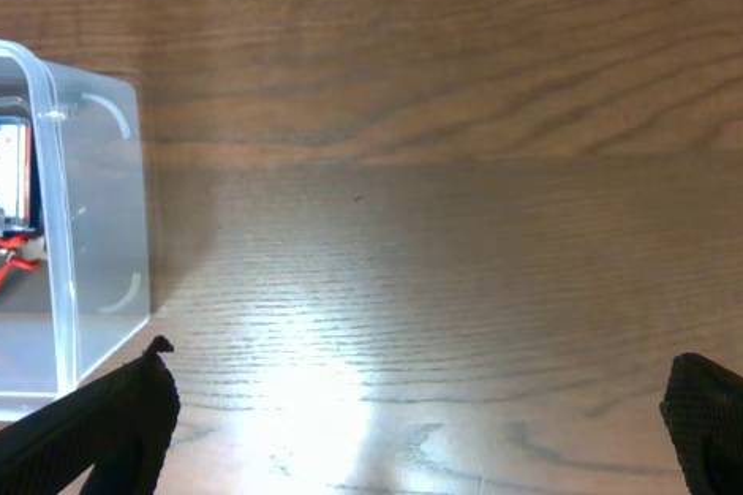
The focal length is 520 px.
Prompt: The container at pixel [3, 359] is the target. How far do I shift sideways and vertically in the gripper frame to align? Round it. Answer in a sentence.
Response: The gripper should go 29 cm left and 17 cm down.

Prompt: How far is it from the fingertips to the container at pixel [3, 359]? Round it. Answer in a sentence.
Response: The fingertips are 39 cm from the container.

